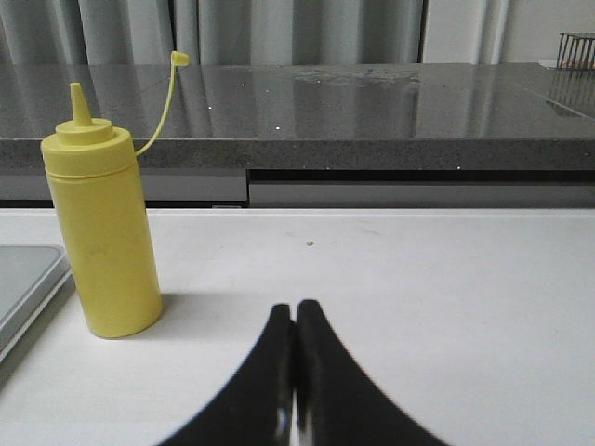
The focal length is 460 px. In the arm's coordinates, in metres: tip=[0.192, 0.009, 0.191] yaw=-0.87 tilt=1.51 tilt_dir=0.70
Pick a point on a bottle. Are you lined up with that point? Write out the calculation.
Bottle: at (103, 237)
Spot straight below the gripper: below the picture
Offset right in the picture ≈ -0.147 m
Offset up in the picture ≈ 0.204 m
Picture right, in the arm's axes = (cos(yaw), sin(yaw)) = (cos(-0.87), sin(-0.87)) = (0.645, -0.764)
Picture up, in the arm's axes = (-sin(yaw), cos(yaw)) = (0.764, 0.645)
Move = offset right × picture right + offset up × picture up = -0.147 × (0.645, -0.764) + 0.204 × (0.764, 0.645) = (0.061, 0.244) m
Target = tip + move = (0.192, 0.009) + (0.061, 0.244) = (0.253, 0.253) m
Length of the move = √(0.061² + 0.244²) = 0.252 m
Lined up (within 0.02 m)? 0.252 ≥ 0.02, so no
